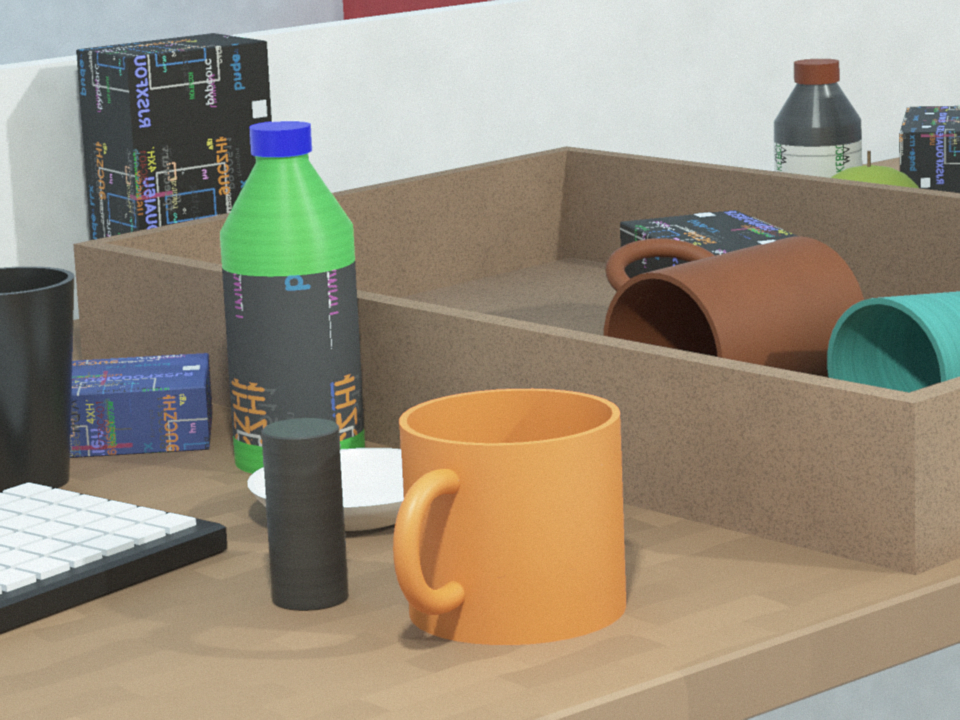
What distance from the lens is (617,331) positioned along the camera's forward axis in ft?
4.66

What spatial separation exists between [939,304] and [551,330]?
0.20 meters

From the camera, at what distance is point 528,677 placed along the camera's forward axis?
1065 millimetres

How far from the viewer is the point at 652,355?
49.41 inches

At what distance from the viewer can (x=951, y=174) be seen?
187.0cm

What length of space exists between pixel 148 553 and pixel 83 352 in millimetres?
407

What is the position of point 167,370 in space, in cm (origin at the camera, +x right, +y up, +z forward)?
(-16.3, -0.5, 144.2)

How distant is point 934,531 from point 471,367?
273 mm

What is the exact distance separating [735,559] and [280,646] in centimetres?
21.1

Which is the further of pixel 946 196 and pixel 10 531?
pixel 946 196

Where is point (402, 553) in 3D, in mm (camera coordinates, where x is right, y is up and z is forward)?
(-30, -75, 1068)

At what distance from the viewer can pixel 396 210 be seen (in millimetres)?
1727

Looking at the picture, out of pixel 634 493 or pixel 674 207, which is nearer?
pixel 634 493

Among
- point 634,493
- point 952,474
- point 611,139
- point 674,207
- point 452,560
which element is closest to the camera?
point 452,560

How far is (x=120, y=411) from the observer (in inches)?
55.28

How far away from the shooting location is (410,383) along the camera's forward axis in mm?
1383

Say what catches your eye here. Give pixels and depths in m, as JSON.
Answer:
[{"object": "cylinder", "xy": [305, 514], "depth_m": 1.145}, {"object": "bottle", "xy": [289, 297], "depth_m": 1.336}]

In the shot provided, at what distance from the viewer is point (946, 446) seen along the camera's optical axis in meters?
1.17
